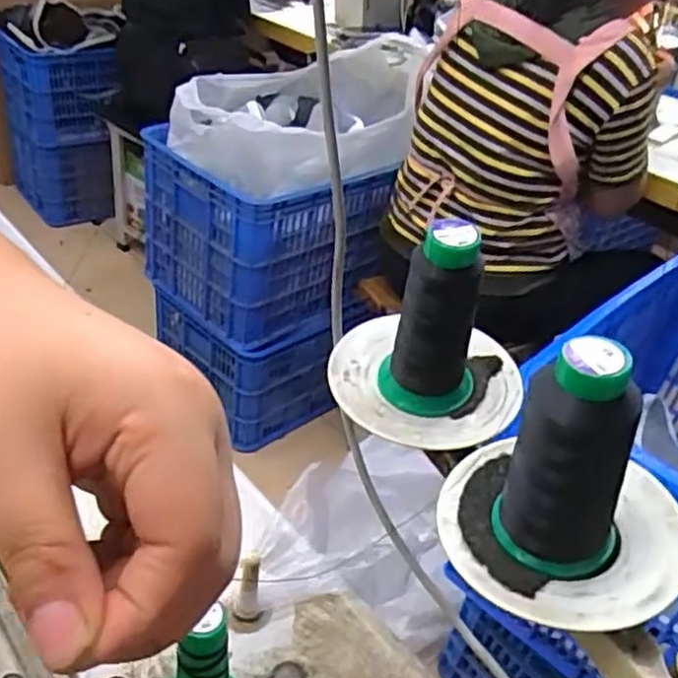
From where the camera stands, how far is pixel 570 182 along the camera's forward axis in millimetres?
1249

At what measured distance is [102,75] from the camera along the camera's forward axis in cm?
205.3

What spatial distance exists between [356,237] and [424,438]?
4.044 feet

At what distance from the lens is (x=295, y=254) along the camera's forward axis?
58.66 inches

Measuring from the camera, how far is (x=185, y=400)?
0.182 meters

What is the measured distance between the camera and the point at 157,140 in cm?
147.3

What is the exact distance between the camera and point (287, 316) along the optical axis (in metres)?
1.594

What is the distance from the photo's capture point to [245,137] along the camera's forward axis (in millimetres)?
1307

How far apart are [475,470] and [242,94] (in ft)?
4.252

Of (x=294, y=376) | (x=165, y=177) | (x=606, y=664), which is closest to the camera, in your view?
(x=606, y=664)

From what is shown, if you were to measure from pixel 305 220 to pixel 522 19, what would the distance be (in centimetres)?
52.4

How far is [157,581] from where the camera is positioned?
0.166 m

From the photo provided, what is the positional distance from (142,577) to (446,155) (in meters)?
1.219

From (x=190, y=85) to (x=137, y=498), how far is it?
1344 mm

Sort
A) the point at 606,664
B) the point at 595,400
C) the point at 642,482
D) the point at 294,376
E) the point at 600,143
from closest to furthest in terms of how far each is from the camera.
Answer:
the point at 595,400
the point at 606,664
the point at 642,482
the point at 600,143
the point at 294,376

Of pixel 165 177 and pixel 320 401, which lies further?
pixel 320 401

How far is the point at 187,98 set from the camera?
138.5 centimetres

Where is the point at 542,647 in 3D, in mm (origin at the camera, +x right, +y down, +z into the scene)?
(292, 446, 1033)

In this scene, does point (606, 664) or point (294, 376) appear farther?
point (294, 376)

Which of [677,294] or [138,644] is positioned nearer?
[138,644]

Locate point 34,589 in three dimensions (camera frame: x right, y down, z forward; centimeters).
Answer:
(-7.1, 5.8, 16.0)

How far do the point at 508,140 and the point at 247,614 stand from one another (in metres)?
0.936

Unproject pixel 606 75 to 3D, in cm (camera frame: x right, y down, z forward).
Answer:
(42.8, -42.3, 119.1)
